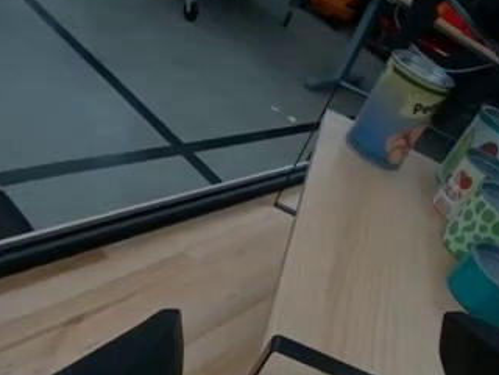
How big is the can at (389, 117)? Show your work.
Physical size ≈ 11.1 cm
Opposite edges: (364, 157), (429, 59)
Size in pixels = √((429 - 364)² + (157 - 59)²) = 118 px
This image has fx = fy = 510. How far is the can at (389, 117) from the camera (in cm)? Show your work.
Distance = focal length · physical size / size in pixels = 510 · 11.1 / 118 = 48.0 cm
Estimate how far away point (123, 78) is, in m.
2.562
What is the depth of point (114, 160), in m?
2.047
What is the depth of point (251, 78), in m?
3.221
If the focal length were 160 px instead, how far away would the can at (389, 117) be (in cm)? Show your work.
Distance = focal length · physical size / size in pixels = 160 · 11.1 / 118 = 15.1 cm
